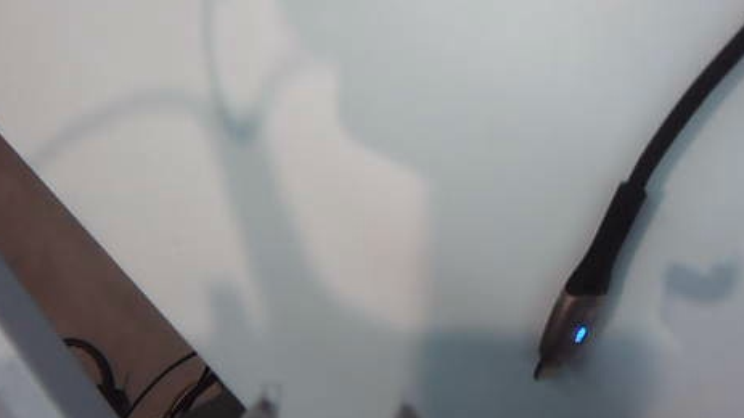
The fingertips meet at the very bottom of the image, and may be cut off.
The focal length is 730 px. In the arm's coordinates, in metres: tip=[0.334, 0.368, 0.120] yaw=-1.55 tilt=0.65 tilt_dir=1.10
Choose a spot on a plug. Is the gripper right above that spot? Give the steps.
Plug: at (584, 304)
Where the gripper would land: (569, 217)
Offset right in the picture ≈ 0.008 m
Offset up in the picture ≈ -0.016 m
Picture right, in the arm's axes = (cos(yaw), sin(yaw)) = (cos(-1.55), sin(-1.55)) = (0.021, -1.000)
Picture up, in the arm's axes = (-sin(yaw), cos(yaw)) = (1.000, 0.021)
Move = offset right × picture right + offset up × picture up = 0.008 × (0.021, -1.000) + (-0.016) × (1.000, 0.021) = (-0.016, -0.008) m
New position = tip + move = (0.334, 0.368) + (-0.016, -0.008) = (0.318, 0.360) m
Length of the move = √((-0.016)² + (-0.008)²) = 0.018 m
Lined up (within 0.02 m)? 0.018 < 0.02, so yes
